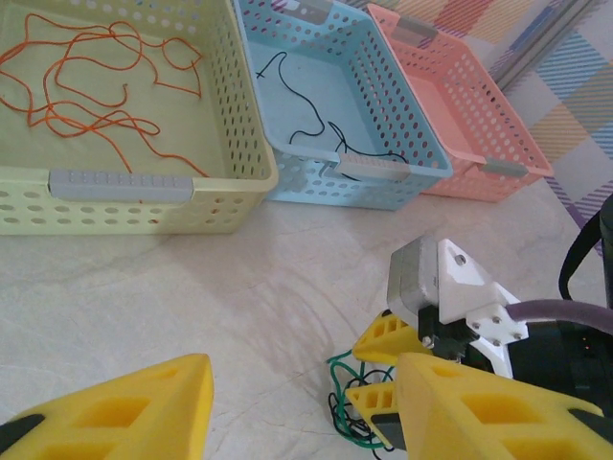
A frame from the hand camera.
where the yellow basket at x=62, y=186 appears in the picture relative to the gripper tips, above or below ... above
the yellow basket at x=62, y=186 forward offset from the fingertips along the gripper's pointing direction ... 0.131 m
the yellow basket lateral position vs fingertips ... 0.134 m left
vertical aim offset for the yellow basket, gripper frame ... 0.003 m up
